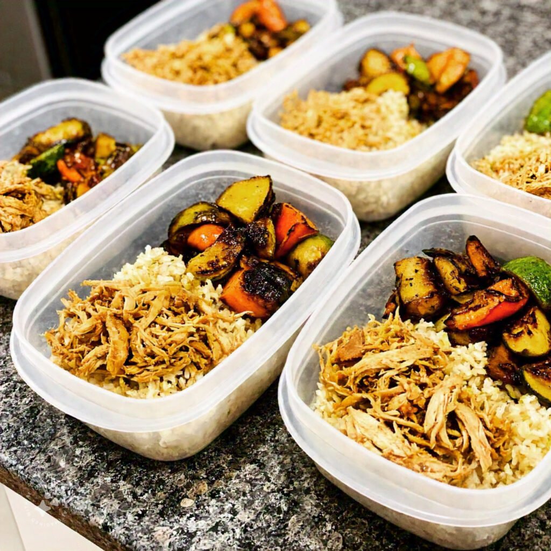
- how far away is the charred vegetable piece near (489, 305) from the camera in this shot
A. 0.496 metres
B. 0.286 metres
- A.
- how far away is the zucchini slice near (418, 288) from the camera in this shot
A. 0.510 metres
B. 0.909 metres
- A.
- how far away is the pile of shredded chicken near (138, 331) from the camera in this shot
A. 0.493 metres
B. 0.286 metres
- A.
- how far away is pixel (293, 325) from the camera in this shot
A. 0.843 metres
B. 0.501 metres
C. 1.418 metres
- B.
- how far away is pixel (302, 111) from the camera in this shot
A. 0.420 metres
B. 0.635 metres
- B.
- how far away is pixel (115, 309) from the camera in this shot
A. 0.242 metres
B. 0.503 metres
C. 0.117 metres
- B.
